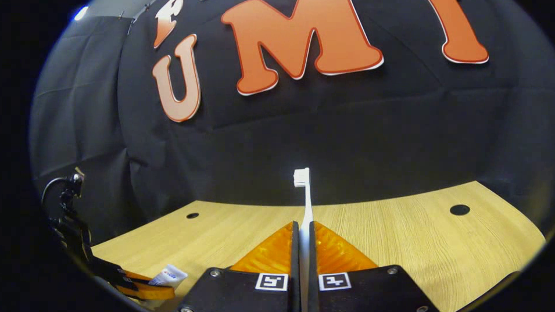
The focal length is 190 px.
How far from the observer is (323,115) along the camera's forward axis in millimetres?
388

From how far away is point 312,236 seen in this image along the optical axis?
0.114m

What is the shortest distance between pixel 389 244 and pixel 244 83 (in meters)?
0.501

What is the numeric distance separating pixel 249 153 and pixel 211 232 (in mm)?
272

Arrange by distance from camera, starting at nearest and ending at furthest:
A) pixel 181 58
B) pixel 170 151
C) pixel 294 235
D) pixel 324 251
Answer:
pixel 324 251
pixel 294 235
pixel 181 58
pixel 170 151

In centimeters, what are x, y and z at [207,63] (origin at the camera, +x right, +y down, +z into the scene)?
(-20.4, -28.0, 42.9)

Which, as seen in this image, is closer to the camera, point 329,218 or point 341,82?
point 341,82

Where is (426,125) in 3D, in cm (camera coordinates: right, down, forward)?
(32.0, -7.1, 30.3)

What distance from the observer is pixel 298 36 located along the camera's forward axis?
1.050 ft

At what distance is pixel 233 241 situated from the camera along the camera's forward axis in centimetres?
38.9

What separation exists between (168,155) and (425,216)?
0.847m

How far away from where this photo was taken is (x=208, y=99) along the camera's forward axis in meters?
0.480

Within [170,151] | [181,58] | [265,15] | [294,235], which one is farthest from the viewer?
[170,151]

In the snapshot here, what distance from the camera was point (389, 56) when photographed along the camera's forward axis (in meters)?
0.274

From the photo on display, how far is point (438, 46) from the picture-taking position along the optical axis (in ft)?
0.680

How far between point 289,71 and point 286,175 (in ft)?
0.960

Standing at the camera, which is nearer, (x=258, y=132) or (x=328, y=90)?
(x=328, y=90)

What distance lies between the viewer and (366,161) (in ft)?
1.299

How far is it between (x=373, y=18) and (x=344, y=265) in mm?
449

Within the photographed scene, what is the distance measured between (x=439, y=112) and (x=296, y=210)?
18.09 inches

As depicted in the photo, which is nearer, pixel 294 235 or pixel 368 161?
pixel 294 235

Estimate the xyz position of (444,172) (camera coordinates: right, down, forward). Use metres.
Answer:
(0.411, 0.059, 0.323)

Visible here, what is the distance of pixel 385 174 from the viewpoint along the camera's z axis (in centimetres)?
39.0
